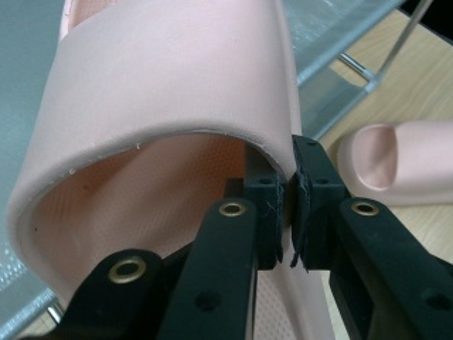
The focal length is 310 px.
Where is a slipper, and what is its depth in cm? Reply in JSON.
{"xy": [422, 162], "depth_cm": 33.2}
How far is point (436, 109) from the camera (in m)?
0.437
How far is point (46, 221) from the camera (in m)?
0.105
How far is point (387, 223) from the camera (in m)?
0.071
